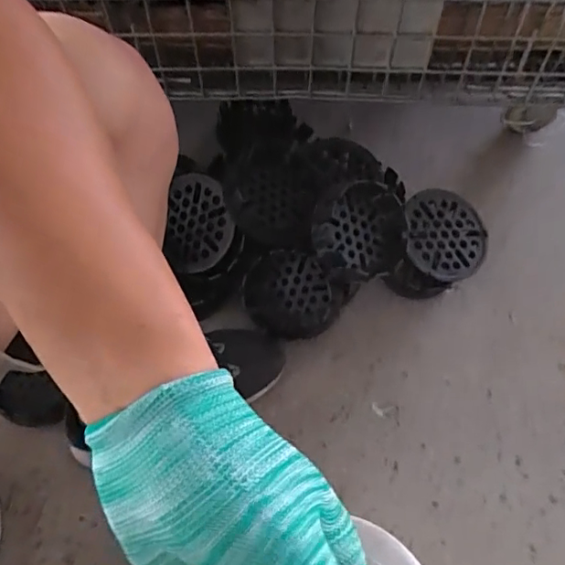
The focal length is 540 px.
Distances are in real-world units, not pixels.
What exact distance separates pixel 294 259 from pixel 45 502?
44.8 cm

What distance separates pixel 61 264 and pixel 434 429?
597 mm

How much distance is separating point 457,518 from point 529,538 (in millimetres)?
84

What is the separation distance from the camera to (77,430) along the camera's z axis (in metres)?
0.61

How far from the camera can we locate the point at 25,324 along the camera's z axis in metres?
0.24

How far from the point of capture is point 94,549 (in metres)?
0.66

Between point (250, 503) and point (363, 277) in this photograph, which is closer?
point (250, 503)

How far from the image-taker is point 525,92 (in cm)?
71.0

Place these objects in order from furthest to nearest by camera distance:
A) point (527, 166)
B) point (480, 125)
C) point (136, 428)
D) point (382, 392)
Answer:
point (527, 166) → point (480, 125) → point (382, 392) → point (136, 428)

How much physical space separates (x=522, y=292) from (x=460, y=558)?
362mm

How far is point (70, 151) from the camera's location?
0.24 m

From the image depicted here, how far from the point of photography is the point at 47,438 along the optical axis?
0.71m

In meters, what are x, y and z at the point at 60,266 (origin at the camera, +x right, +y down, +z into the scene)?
(-0.091, -0.007, 0.221)

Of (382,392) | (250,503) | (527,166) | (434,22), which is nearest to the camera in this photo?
(250,503)

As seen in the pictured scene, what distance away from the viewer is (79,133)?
0.804 ft

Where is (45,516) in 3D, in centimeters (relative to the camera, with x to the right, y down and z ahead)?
(-29.9, 29.4, 67.9)

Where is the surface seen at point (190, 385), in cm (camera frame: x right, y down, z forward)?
(-3.5, 3.9, 20.6)

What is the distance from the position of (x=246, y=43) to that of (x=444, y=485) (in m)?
0.60

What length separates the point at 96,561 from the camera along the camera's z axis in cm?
65.2

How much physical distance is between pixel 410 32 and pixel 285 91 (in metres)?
0.19

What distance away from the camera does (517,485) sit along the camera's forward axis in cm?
66.4

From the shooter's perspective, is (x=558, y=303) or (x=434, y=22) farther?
(x=558, y=303)

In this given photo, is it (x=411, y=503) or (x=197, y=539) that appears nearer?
(x=197, y=539)
